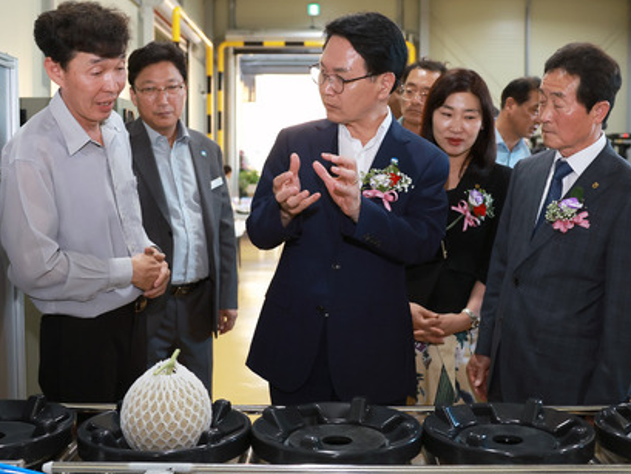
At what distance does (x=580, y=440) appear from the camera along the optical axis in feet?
3.15

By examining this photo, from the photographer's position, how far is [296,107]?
50.3 feet

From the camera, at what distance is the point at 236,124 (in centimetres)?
1387

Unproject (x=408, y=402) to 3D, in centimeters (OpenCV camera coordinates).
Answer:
(26, 47, 213)

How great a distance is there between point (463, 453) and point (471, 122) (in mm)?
1595

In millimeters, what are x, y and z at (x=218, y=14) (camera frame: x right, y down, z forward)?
(-1705, -3908, 13332)

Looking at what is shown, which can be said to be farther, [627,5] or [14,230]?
[627,5]

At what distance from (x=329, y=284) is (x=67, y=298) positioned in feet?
2.21

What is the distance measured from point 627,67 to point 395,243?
520 inches

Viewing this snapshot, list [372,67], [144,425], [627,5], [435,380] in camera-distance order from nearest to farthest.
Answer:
[144,425] → [372,67] → [435,380] → [627,5]

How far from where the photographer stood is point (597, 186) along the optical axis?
5.89 ft

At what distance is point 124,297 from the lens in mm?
1975

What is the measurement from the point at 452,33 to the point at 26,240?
12.3 m

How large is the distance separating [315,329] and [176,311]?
3.56ft

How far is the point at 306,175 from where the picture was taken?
70.3 inches

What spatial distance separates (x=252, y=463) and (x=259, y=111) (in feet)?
47.4

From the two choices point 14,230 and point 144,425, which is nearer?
point 144,425

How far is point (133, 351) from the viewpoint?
2.12m

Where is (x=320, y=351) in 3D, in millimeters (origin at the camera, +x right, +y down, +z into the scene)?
(11, 264, 1744)

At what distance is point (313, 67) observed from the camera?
188cm

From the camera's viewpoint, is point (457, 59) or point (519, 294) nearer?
point (519, 294)

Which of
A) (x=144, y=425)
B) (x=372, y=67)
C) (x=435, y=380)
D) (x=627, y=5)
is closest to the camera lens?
(x=144, y=425)

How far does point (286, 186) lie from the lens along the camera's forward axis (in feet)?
4.94
